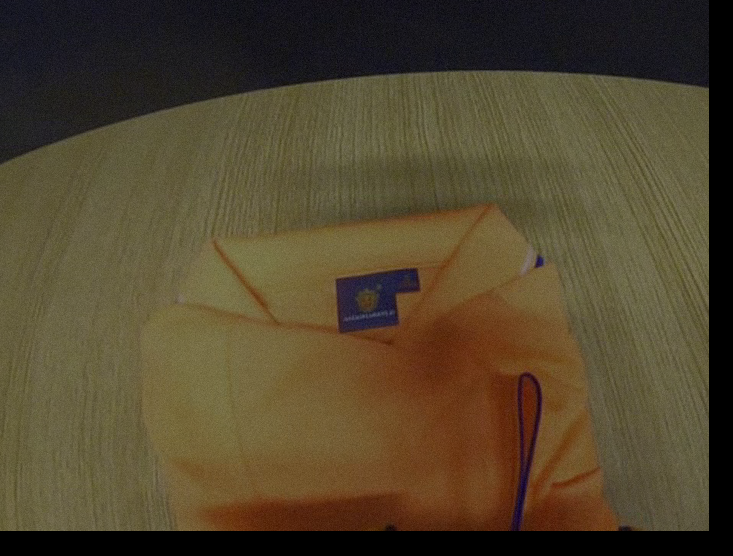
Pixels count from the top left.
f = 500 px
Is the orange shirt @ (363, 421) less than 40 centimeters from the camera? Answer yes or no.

yes

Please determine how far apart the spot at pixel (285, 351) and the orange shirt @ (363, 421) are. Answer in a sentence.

It comes to 4.8 centimeters.

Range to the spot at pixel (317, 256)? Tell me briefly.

24.0 centimeters from the camera.

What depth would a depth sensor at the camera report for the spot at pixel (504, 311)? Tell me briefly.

Looks like 20.4 centimeters.

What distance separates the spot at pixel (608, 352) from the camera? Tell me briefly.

19.1 centimeters, roughly.

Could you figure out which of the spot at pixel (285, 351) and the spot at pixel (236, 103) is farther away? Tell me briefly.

Farther: the spot at pixel (236, 103)

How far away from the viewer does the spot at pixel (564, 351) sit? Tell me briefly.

Roughly 18.8 centimeters from the viewpoint.

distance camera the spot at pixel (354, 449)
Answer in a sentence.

I'd say 18.0 centimeters.

